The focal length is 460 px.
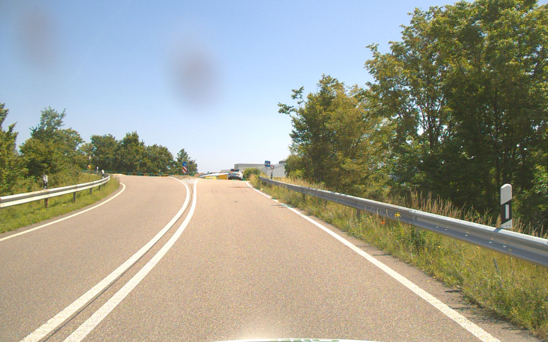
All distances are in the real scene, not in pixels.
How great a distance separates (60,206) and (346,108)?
21210 millimetres

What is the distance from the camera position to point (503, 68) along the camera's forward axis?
12250mm

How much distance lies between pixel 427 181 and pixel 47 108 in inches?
1143

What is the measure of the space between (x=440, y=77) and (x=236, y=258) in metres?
15.2

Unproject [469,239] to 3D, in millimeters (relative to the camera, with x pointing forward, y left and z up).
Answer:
(6705, -2784, -985)

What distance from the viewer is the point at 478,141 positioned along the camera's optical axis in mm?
14727

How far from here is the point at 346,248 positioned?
889 cm

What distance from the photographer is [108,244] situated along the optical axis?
31.5 feet

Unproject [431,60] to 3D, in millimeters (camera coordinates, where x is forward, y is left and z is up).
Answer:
(19744, -6577, 4418)

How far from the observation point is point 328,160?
36.4 m

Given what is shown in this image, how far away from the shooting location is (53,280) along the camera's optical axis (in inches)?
258

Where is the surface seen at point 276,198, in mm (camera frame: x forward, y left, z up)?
(23354, 87, -1462)

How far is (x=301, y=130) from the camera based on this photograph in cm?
3693

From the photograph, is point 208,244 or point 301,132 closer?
point 208,244

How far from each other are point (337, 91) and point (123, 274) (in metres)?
28.7

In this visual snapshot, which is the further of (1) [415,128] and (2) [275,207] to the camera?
(1) [415,128]

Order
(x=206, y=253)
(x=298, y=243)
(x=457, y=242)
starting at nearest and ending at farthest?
1. (x=457, y=242)
2. (x=206, y=253)
3. (x=298, y=243)

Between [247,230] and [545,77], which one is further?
[545,77]

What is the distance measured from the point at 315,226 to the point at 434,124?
35.6 ft

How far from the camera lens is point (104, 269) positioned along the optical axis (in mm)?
7126

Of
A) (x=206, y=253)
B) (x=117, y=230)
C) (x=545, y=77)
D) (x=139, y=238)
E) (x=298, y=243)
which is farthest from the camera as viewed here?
(x=545, y=77)

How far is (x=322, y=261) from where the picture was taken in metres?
7.65

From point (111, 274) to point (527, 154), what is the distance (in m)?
12.5
